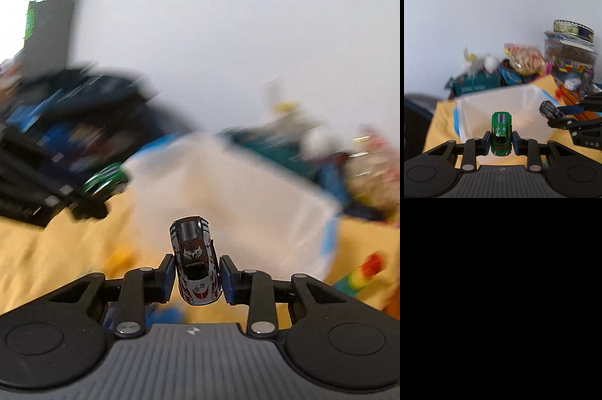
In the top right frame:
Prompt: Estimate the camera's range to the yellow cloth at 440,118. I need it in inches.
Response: 15.7 in.

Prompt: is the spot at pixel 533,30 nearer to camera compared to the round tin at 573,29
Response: Nope.

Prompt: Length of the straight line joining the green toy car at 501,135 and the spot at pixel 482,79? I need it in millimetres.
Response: 503 mm.

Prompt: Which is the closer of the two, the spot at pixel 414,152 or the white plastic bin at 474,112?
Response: The white plastic bin at 474,112.

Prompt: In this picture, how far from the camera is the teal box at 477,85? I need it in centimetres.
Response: 59.9 cm.

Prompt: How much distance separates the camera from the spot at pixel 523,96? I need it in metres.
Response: 0.389 m.

